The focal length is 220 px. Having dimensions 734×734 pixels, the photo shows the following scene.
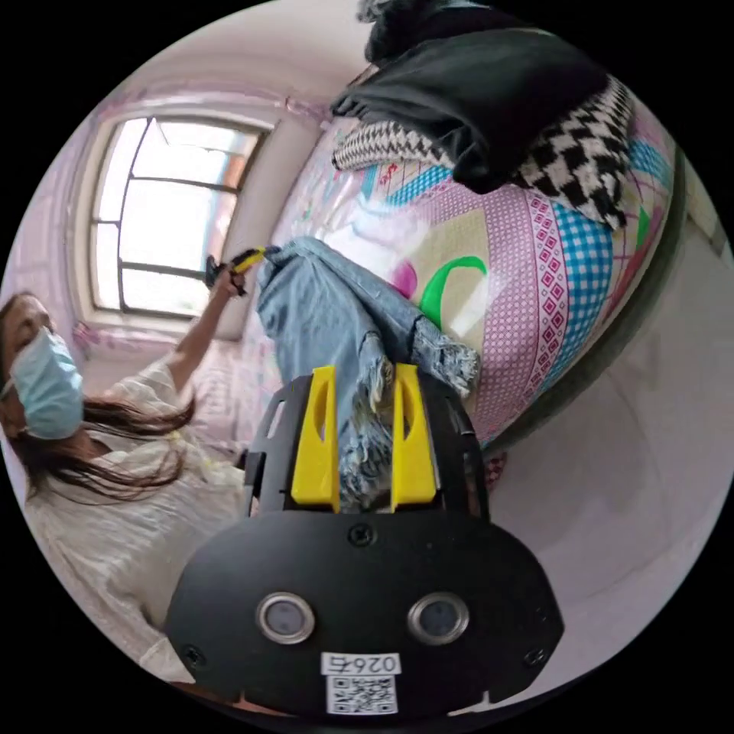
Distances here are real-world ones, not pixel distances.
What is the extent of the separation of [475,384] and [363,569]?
131 mm

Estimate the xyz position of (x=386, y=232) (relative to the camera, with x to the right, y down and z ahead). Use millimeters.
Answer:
(22, -168, 226)

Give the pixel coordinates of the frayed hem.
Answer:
[363,443]

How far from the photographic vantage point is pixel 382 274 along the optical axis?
0.23 m

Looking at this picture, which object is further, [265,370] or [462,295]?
[265,370]

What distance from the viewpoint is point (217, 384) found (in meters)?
1.61

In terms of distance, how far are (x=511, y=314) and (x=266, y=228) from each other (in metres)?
2.03

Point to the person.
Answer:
(115,459)

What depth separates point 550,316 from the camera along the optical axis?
0.332ft

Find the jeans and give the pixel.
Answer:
(329, 306)

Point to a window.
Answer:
(168, 222)

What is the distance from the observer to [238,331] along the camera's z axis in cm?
187.4

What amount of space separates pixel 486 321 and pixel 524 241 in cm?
6.6

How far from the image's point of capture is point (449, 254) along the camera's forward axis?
160 mm

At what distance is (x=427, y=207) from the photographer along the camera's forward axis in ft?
0.58

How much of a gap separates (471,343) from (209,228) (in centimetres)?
243.6

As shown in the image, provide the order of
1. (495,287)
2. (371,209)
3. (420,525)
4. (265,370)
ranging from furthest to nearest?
(265,370), (371,209), (495,287), (420,525)

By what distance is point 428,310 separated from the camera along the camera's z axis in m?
0.18

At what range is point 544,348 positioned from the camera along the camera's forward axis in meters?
0.11

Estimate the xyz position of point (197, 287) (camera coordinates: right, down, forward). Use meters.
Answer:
(-1.892, -0.951, 1.861)

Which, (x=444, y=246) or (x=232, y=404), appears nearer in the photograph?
(x=444, y=246)
